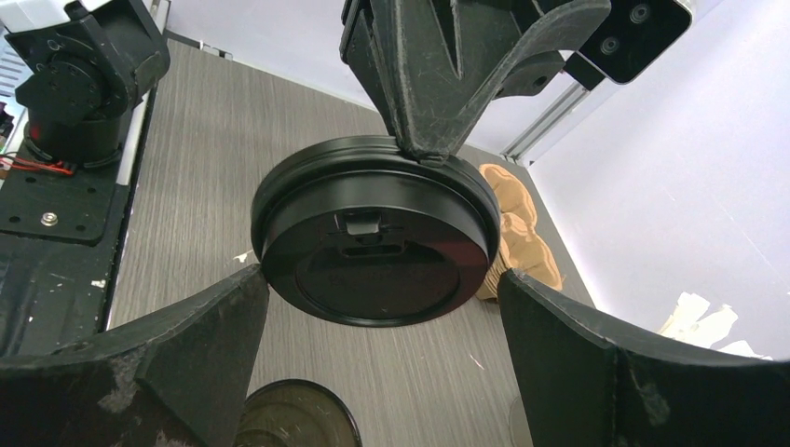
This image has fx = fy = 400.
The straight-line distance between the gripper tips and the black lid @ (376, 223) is 3.8 centimeters.
